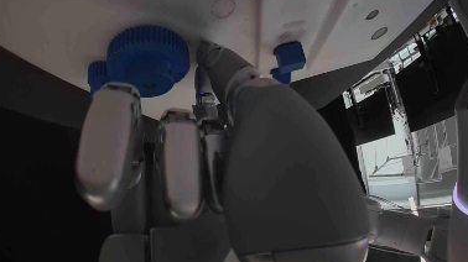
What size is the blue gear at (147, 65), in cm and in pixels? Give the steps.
True size ≈ 4.5 cm
Opposite edges: (147, 25), (147, 97)
Apparent size = 97 - 25 = 72 px
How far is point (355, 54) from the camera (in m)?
0.19
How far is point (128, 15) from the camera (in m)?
0.08
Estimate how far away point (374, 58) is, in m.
0.24
